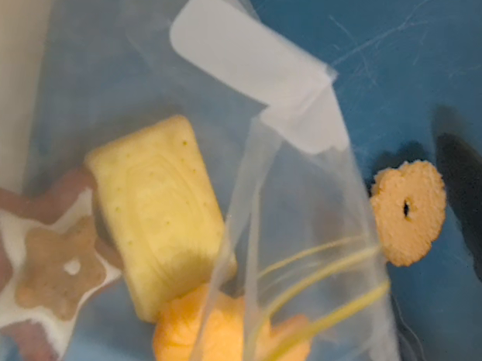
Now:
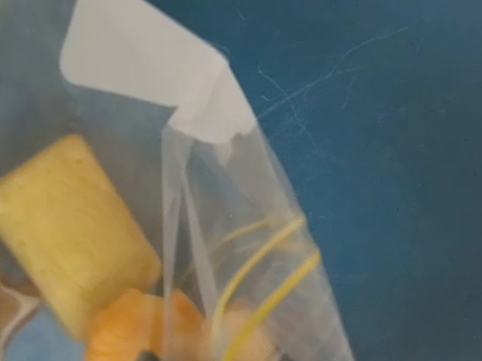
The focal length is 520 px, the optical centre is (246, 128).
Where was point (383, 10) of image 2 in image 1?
out of view
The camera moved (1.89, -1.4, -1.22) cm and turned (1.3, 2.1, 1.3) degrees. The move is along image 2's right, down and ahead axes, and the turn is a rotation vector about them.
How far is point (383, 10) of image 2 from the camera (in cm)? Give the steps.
In image 1: out of view, so can't triangulate
Depth ~ 24.5 cm
